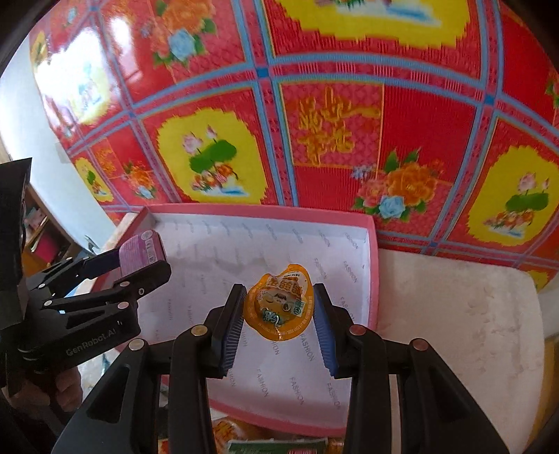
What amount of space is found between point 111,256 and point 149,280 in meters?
0.07

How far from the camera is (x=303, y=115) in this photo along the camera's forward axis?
0.12 metres

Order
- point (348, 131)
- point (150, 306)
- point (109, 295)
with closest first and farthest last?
point (109, 295), point (348, 131), point (150, 306)

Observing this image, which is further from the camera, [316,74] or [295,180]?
[295,180]

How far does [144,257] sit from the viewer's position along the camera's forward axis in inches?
6.08

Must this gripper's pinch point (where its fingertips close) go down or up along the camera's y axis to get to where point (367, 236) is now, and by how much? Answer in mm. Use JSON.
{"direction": "up", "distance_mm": 34}

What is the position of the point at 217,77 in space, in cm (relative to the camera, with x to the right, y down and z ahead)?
(-4.4, -10.8, 11.4)

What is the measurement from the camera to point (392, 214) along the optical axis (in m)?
0.16

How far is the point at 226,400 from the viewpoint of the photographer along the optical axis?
121 mm

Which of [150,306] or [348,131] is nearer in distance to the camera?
[348,131]

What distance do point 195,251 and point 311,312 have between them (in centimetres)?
15.8

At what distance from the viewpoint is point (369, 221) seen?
17.1 cm

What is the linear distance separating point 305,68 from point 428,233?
16.7cm

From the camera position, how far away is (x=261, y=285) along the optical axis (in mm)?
114

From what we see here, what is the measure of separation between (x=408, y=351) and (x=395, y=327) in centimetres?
9.4

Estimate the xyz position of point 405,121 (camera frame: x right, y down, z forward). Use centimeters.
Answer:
(7.7, -7.0, 10.3)

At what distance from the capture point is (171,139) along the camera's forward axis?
0.553 ft

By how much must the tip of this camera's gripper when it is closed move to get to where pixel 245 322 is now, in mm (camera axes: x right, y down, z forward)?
(-30, 35, 33)

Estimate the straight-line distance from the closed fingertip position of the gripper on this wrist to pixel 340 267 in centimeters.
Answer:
7.3

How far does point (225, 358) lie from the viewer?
68 mm

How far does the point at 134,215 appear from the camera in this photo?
0.30 m

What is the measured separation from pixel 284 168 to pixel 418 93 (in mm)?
114

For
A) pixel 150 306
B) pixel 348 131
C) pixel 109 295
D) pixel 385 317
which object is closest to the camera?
pixel 109 295

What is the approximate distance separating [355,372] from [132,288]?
13.2 centimetres

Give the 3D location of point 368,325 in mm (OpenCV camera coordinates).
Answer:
(60, 62, 127)

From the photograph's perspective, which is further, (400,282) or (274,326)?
(400,282)

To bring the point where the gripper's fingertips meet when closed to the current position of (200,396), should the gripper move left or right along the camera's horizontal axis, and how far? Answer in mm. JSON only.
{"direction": "left", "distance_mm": 24}
